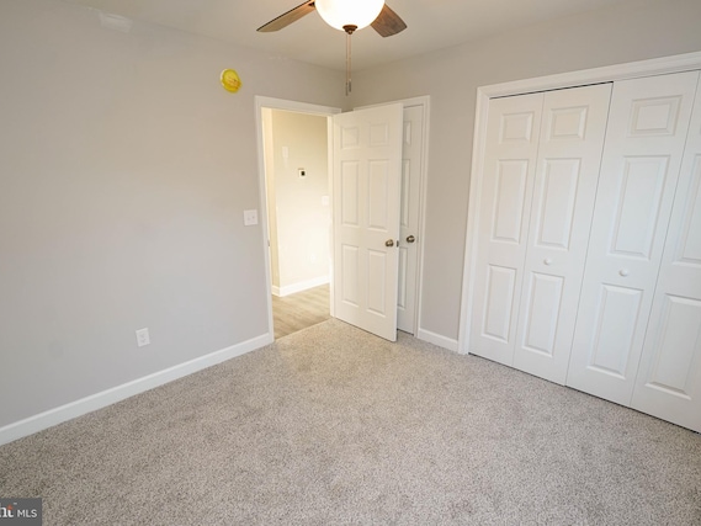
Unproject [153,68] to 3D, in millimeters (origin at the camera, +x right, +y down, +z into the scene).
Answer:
(-1219, -1203, 2123)

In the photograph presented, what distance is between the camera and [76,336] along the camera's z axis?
6.84 ft

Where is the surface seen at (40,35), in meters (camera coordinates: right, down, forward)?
(-1.59, -1.17, 1.76)

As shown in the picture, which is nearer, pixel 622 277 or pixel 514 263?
pixel 622 277

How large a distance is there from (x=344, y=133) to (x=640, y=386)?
111 inches

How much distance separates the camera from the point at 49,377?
202 centimetres

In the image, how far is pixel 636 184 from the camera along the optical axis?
1.95 meters

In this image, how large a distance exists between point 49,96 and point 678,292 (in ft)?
11.8

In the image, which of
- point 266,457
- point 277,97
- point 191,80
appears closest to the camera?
point 266,457

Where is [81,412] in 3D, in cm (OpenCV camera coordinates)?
(-168, 93, 215)

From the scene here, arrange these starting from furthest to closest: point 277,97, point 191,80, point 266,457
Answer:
point 277,97
point 191,80
point 266,457

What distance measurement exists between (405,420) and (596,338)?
4.46ft

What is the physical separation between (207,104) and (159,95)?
0.99ft

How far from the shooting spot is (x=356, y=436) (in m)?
1.95

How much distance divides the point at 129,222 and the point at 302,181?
2.34 m

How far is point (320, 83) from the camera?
2986mm

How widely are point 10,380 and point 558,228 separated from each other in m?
3.39

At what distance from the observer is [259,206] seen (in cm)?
276

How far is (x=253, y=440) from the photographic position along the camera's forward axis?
1933 millimetres

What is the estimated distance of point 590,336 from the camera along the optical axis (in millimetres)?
2248

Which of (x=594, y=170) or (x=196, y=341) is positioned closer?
(x=594, y=170)

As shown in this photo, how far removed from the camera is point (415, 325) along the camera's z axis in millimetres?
3138

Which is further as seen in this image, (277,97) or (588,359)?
(277,97)
